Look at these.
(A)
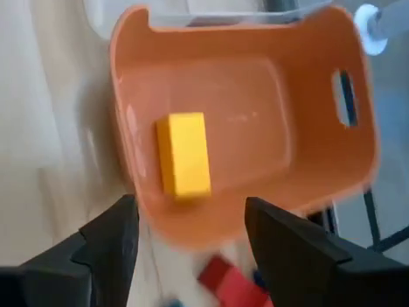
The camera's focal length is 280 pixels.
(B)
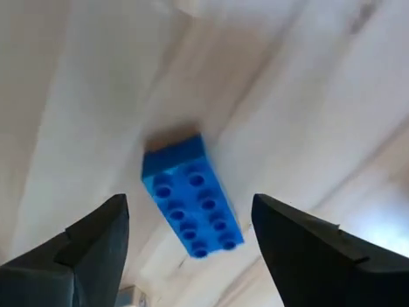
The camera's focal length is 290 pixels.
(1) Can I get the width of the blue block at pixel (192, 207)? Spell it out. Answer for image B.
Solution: three centimetres
